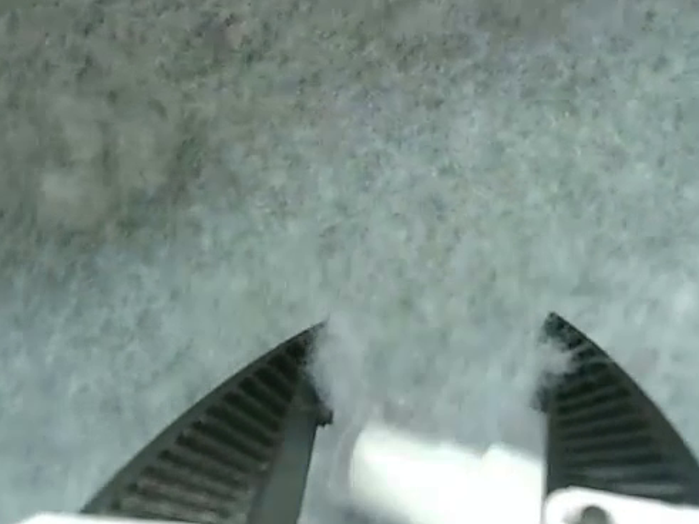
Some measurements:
Which is closer to where the photo was taken from, the spot at pixel column 580, row 375 or the spot at pixel column 113, row 519?
the spot at pixel column 113, row 519
How far off is the spot at pixel column 148, row 480 from whoever took this picture, in millimeters? Roughly is fine.
88 mm
Length of the straight line joining the spot at pixel column 113, row 519 and the spot at pixel column 180, row 433, in millimeters? Roughly is fine.
17 mm
Estimate the distance between the camera and the spot at pixel column 601, row 510. Measure in millimeters. Roughly is fine.
78 mm
Say the depth of the spot at pixel column 214, row 446. Measure in millimeters. Roughly is fine.
96 mm
For the log: distance between the spot at pixel column 148, row 480 and the spot at pixel column 214, row 446, in millimeters? Roughly is fine.
11 mm
From this vantage point, how far off is the spot at pixel column 215, row 403, in millimeters? Roughly is fine.
104 mm
So how far is the spot at pixel column 601, row 510 from the spot at pixel column 215, row 403, in millimeters? Roughly is fine.
58 mm
